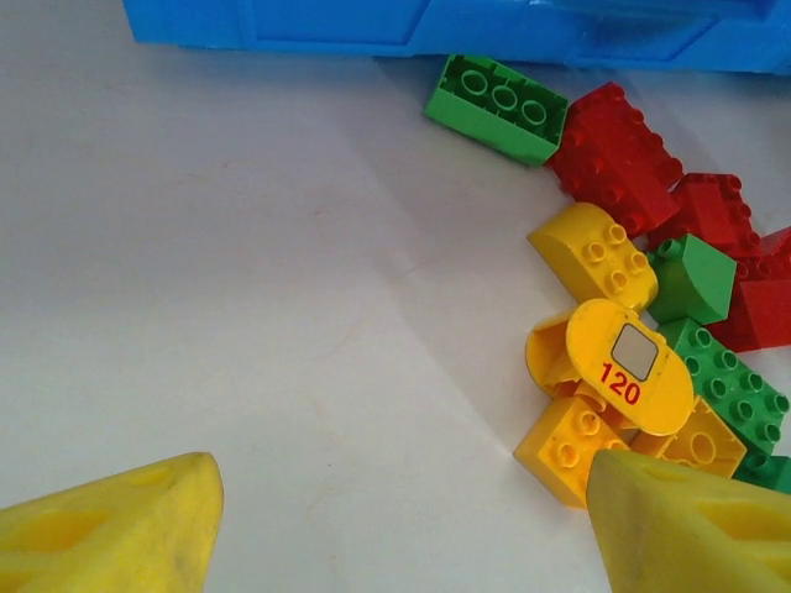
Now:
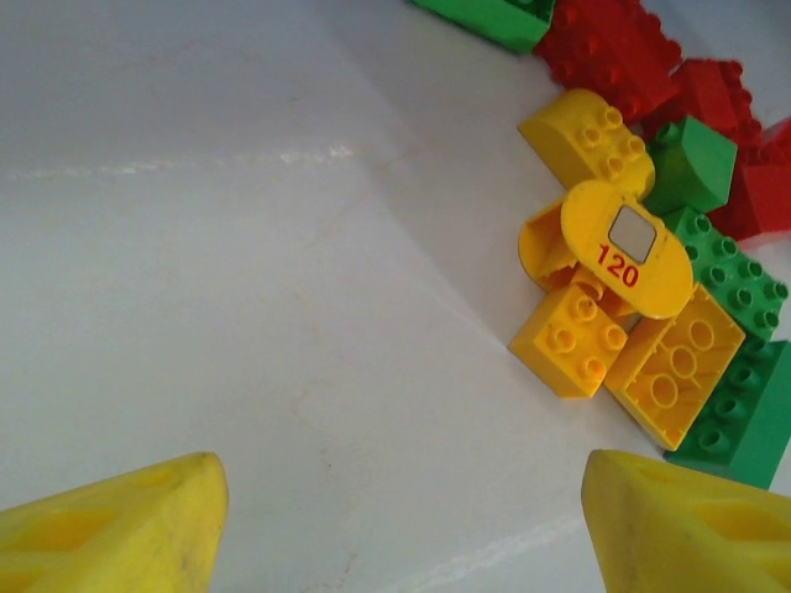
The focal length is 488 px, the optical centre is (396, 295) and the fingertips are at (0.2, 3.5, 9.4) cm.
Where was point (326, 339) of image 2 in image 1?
[340, 445]
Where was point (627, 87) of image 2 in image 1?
[630, 205]
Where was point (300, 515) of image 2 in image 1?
out of view
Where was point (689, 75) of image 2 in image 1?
[688, 193]
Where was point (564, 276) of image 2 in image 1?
[568, 387]
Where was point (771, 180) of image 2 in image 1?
[770, 295]
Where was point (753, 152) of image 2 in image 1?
[752, 265]
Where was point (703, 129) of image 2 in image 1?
[703, 246]
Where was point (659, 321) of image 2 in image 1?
[660, 437]
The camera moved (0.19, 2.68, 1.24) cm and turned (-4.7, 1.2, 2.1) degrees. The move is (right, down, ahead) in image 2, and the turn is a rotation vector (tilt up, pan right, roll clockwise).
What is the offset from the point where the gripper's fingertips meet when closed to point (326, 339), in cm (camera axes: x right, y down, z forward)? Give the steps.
Same point in image 1: (340, 445)
Lens distortion: small
Corrected for the turn = (340, 445) rotated by (4.7, -1.2, -2.1) degrees = (336, 405)
Shift in y = 405 - 339 = 66 px
Pixels from centre = 405 - 295 = 110 px
Depth = (focal length * move down - pixels from centre * move ahead) / shift = (488 * 2.68 - 110 * 1.24) / 66 = (1307.84 - 136.4) / 66 = 1171.44 / 66 = 17.7 cm
Right of the camera = (x - centre x) * depth / focal length = (326 - 396) * 17.7 / 488 = -2.5 cm
Down from the camera = (y - centre y) * depth / focal length = (339 - 295) * 17.7 / 488 = 1.6 cm
From the fingertips = (right, down, depth) - fingertips = (-2.5, 1.6, 17.7) - (0.2, 3.5, 9.4) = (-2.7, -1.9, 8.3) cm
Would closing now pinch that exact spot? no
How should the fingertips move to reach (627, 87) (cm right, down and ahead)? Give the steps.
Same point in image 1: (630, 205)
Lens distortion: small
Corrected for the turn = (630, 205) rotated by (4.7, -1.2, -2.1) degrees = (618, 155)
Shift in y = 155 - 87 = 68 px
Pixels from centre = 155 - 295 = -140 px
Depth = (focal length * move down - pixels from centre * move ahead) / shift = (488 * 2.68 - (-140) * 1.24) / 68 = (1307.84 - (-173.6)) / 68 = 1481.44 / 68 = 21.8 cm
Right of the camera ~ 10.5 cm
Down from the camera ~ -9.4 cm
From the fingertips = (right, down, depth) - fingertips = (10.5, -9.4, 21.8) - (0.2, 3.5, 9.4) = (10.3, -12.9, 12.4) cm
Would closing now pinch that exact spot? no
